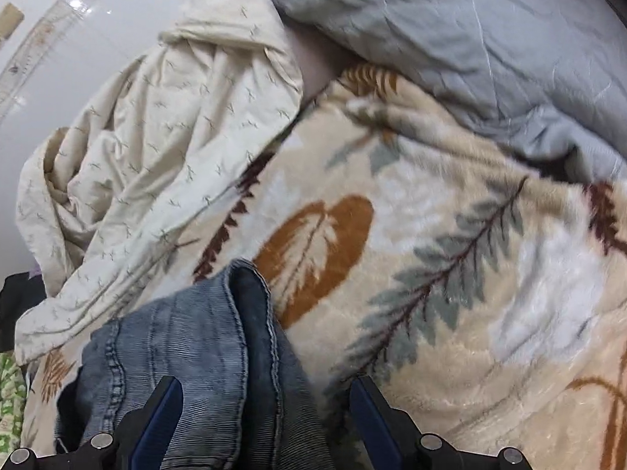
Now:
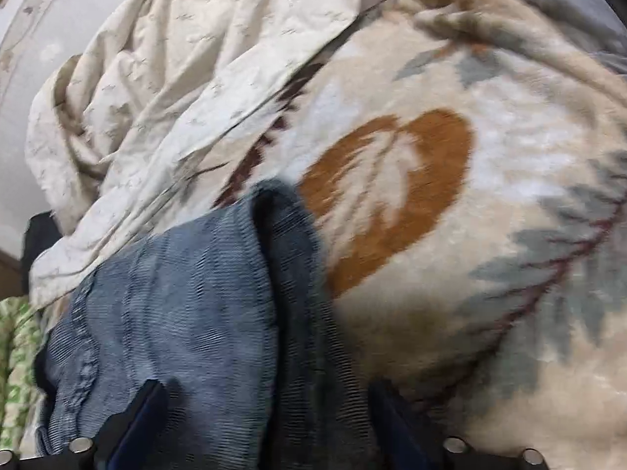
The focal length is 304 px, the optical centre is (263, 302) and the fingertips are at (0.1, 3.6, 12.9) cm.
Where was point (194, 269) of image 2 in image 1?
[196, 316]
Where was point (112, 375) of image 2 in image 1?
[138, 391]
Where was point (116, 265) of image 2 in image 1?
[138, 316]
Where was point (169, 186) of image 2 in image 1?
[151, 257]
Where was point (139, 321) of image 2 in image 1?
[162, 351]
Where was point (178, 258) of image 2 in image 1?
[185, 310]
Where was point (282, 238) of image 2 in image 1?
[248, 294]
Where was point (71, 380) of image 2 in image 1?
[104, 398]
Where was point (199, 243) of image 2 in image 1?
[198, 301]
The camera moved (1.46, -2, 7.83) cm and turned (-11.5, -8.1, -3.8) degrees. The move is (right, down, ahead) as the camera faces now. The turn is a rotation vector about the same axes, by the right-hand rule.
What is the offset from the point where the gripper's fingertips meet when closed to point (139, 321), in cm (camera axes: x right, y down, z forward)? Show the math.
Same point in image 1: (162, 351)
Lens distortion: small
With the camera's turn undone = (162, 351) rotated by (11.5, 8.1, 3.8) degrees = (208, 284)
Parallax in x = 208 - 139 = 69 px
Pixels from centre = 208 - 263 = -55 px
Depth = (focal length * move right - pixels from centre * move ahead) / parallax = (304 * 1.46 - (-55) * 7.83) / 69 = (443.84 - (-430.65)) / 69 = 874.49 / 69 = 12.7 cm
Right of the camera ≈ -5.5 cm
Down from the camera ≈ 0.9 cm
From the fingertips = (right, down, depth) - fingertips = (-5.5, 0.9, 12.7) - (0.1, 3.6, 12.9) = (-5.6, -2.7, -0.2) cm
Between the fingers? no
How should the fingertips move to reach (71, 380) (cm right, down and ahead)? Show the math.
Same point in image 1: (104, 398)
Lens distortion: too large to triangulate
Estimated depth ≈ 13.5 cm
Right of the camera ≈ -10.3 cm
Down from the camera ≈ 4.2 cm
From the fingertips = (right, down, depth) - fingertips = (-10.3, 4.2, 13.5) - (0.1, 3.6, 12.9) = (-10.4, 0.6, 0.6) cm
Between the fingers? no
